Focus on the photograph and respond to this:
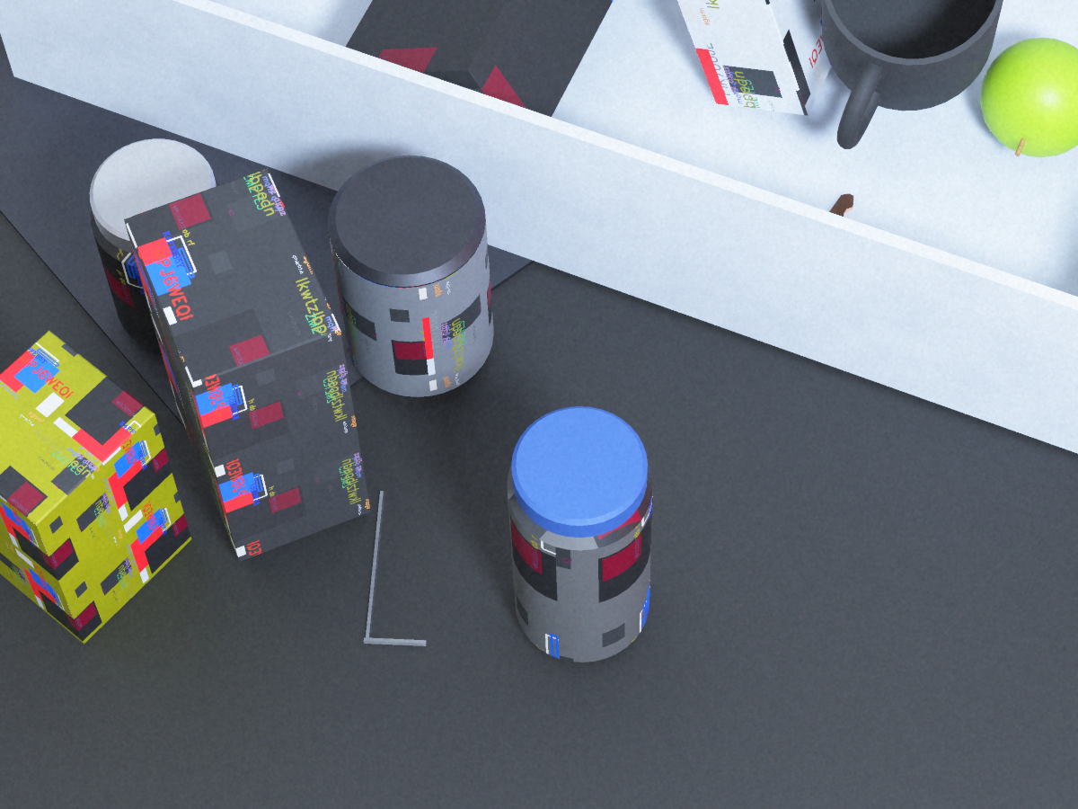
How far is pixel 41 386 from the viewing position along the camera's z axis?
1202mm

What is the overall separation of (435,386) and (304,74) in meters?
0.165

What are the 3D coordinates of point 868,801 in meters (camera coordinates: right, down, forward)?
(0.150, 0.181, 1.225)

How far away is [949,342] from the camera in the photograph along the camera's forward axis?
1276mm

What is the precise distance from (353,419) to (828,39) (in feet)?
1.043

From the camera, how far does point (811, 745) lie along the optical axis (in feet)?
4.067

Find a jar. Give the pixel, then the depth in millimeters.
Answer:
[580,533], 1148 millimeters

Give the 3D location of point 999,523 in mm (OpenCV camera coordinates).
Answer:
(222, 57, 1295)

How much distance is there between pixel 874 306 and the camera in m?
1.277

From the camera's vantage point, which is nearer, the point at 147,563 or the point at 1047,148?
the point at 147,563

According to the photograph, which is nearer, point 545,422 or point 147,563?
point 545,422

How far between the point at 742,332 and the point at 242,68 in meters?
0.281

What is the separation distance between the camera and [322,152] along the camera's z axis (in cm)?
137.1

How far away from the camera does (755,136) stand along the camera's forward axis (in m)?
1.405

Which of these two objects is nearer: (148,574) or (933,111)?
(148,574)

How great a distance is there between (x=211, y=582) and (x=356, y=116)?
0.789 feet

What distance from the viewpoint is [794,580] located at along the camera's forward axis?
1282 millimetres

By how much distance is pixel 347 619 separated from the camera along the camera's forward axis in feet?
4.190
